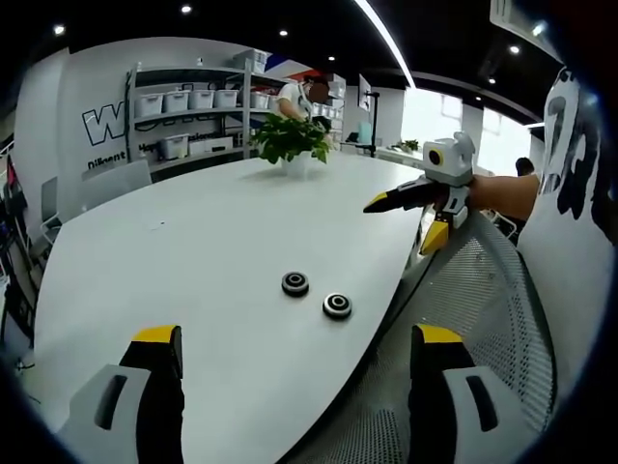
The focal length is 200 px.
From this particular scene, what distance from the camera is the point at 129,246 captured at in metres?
0.391

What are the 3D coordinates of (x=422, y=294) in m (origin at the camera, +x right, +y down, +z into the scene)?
(0.190, 0.096, 0.280)

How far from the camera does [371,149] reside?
2001 millimetres

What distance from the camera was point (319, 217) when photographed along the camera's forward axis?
0.573m

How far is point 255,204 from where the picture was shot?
2.084 feet

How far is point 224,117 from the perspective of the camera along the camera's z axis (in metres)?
2.516

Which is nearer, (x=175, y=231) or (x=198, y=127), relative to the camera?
(x=175, y=231)

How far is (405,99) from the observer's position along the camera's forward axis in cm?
402.4

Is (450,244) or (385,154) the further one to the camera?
(385,154)

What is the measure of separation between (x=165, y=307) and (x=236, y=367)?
0.161 metres

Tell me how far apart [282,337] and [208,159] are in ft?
9.731

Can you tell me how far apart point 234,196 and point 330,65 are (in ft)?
16.271

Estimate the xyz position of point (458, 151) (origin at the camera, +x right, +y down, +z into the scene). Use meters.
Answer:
(0.210, -0.114, 0.204)

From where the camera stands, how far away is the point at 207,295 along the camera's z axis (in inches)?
11.77

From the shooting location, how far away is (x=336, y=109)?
392.4 centimetres

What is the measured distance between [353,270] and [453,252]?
0.617 ft

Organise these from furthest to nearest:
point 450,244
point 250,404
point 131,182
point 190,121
1. point 190,121
2. point 131,182
3. point 450,244
4. point 250,404

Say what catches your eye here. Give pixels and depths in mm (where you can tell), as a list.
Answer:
- mesh chair seat [463,280]
- potted plant [291,140]: 846 mm
